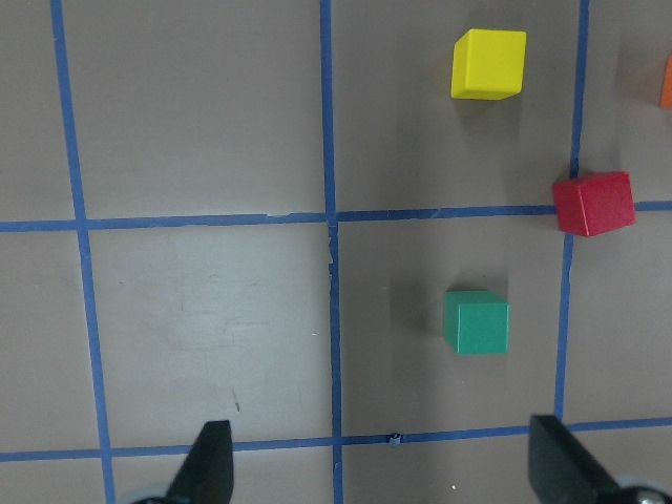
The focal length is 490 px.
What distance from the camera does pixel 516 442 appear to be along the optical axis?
0.53m

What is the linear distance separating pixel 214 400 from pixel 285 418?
0.248 feet

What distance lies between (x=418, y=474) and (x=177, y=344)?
0.29m

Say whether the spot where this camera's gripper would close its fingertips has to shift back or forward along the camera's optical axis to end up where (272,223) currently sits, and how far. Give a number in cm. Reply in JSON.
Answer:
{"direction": "forward", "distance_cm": 31.6}

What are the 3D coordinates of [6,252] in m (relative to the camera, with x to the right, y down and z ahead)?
(-0.322, 0.001, 0.466)

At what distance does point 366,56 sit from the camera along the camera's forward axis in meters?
0.46

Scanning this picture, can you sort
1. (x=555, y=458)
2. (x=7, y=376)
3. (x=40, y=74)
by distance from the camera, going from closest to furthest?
(x=555, y=458), (x=40, y=74), (x=7, y=376)

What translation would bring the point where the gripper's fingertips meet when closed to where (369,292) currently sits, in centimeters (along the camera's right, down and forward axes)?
(1.7, -1.6, 33.4)

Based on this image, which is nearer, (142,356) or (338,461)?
(142,356)

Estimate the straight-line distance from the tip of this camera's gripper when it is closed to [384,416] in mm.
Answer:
378

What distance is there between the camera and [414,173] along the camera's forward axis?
1.566 ft

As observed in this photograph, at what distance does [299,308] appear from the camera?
0.49 meters

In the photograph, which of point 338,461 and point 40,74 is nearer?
point 40,74

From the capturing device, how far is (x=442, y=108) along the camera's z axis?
0.47 m

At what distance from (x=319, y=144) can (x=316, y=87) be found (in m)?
0.05

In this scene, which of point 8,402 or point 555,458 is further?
point 8,402

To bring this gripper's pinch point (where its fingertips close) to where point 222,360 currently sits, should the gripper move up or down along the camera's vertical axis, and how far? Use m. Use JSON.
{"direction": "down", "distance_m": 0.054}

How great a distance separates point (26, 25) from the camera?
433mm

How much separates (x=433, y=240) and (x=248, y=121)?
21.5cm

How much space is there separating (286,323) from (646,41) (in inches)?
17.71

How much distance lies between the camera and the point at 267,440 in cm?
51.5

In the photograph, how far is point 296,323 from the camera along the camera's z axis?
1.625ft

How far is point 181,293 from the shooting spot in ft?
1.58

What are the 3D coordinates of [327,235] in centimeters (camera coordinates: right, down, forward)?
(-1.4, -1.5, 48.2)

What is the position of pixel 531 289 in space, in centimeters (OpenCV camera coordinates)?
(19.9, 4.0, 50.5)

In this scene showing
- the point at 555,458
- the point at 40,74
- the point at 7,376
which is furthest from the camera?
the point at 7,376

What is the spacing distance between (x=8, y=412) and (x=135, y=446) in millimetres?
131
